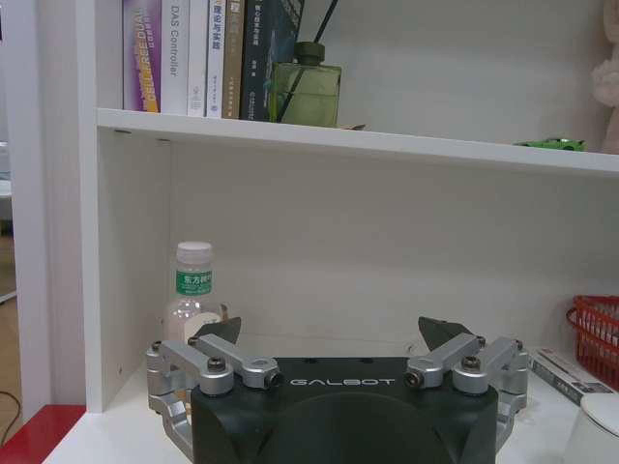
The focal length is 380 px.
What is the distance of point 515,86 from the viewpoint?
63.4cm

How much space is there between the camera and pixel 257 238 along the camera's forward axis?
2.174 ft

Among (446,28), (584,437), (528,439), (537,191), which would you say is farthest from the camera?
(537,191)

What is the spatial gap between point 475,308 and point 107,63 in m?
0.68

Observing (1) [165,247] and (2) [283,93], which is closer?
(2) [283,93]

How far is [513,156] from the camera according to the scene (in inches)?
16.23

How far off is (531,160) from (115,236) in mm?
481

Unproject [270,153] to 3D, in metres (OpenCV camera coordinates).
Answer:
(-0.068, -0.141, 0.640)

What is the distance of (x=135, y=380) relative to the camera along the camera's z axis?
523mm

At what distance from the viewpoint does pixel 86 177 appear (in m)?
0.39

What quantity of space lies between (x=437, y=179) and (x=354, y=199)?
0.15 meters

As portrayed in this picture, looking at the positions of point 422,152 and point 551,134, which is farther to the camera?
point 551,134

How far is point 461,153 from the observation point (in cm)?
40.9

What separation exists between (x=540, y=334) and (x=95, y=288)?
0.75 meters

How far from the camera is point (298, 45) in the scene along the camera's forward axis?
0.49m

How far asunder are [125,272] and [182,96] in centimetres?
23.1

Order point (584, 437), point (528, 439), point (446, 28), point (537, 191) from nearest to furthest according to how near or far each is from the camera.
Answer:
1. point (584, 437)
2. point (528, 439)
3. point (446, 28)
4. point (537, 191)

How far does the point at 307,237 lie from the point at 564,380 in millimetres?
457

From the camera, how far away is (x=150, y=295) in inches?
23.13

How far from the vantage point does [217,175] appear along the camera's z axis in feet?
2.10

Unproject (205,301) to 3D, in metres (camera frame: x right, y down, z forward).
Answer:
(-0.125, 0.076, 0.451)

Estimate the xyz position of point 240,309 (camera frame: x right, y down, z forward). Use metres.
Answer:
(-0.126, 0.130, 0.683)

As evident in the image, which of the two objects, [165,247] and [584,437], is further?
[165,247]
